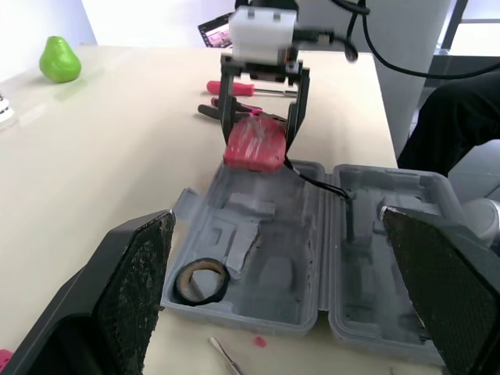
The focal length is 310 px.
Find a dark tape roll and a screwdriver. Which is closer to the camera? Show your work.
Dark tape roll: pixel (205, 263), depth: about 26.0 cm
Screwdriver: pixel (248, 89), depth: about 54.4 cm
Comparison: 26.0 < 54.4
Answer: dark tape roll
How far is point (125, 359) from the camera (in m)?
0.064
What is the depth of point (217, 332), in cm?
23.0
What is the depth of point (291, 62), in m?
0.271
